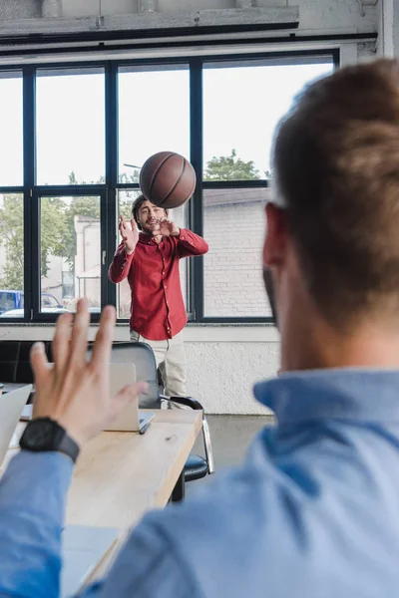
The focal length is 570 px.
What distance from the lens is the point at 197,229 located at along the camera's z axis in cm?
467

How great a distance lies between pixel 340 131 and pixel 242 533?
29cm

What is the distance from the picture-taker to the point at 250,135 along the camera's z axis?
468 cm

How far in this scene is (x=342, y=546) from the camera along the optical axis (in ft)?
1.13

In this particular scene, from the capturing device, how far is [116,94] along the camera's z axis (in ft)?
15.4

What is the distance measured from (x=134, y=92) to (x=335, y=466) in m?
4.74

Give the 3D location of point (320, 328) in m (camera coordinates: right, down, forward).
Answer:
(0.10, 0.02, 0.46)

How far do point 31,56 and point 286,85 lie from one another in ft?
6.89

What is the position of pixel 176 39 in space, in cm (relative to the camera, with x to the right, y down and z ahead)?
(-18, -205, 450)

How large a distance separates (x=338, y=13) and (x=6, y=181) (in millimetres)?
3019

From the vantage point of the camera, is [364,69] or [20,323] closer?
[364,69]

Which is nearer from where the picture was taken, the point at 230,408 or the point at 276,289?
the point at 276,289

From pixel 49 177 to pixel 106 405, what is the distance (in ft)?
14.8

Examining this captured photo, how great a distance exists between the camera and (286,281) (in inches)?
19.0

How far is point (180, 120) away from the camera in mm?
4684

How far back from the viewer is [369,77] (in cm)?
45

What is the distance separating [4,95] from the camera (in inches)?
191

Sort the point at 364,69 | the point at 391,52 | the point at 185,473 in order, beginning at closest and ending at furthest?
the point at 364,69
the point at 185,473
the point at 391,52

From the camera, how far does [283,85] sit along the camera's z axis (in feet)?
15.2

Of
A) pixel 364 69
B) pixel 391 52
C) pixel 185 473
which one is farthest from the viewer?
pixel 391 52

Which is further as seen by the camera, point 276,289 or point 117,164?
point 117,164

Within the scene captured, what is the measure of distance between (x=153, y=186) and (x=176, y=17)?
1.84m

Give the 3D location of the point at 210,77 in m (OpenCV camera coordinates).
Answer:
(0.09, -1.81, 4.65)
